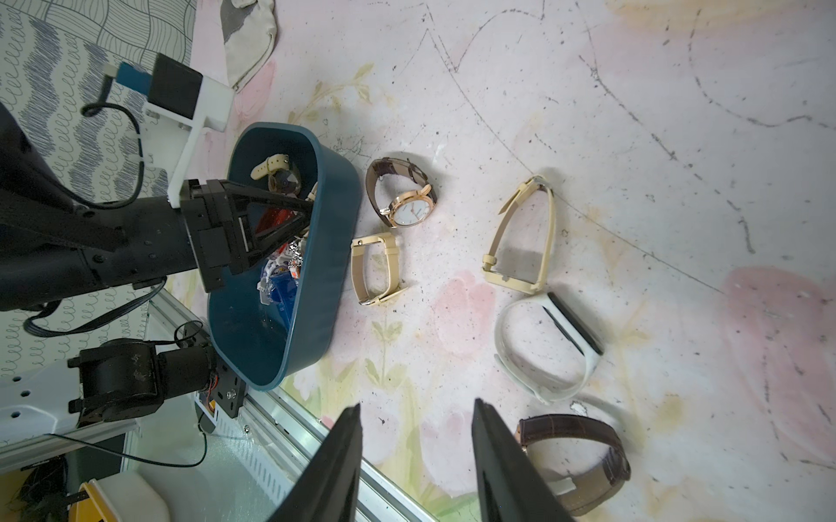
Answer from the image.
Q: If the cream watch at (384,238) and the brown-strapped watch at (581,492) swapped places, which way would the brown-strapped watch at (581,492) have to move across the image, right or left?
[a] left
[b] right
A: a
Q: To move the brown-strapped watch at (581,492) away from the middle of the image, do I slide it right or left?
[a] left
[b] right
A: b
